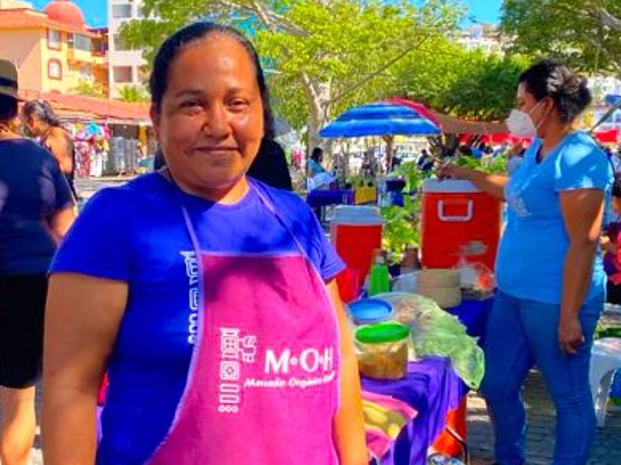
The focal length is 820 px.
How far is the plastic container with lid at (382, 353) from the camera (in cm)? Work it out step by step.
Endpoints: (382, 321), (382, 379)
Real size ≈ 20.8 cm
Apparent size = 379 - 321 = 58 px
Distance from the camera = focal length * real size / apparent size = 820 * 20.8 / 58 = 294.1 cm
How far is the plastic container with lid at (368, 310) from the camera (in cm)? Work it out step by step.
Endpoints: (349, 312), (392, 306)
Real size ≈ 17.2 cm
Apparent size = sqrt((392 - 349)^2 + (312 - 306)^2) = 43 px
Distance from the camera = focal length * real size / apparent size = 820 * 17.2 / 43 = 328.0 cm
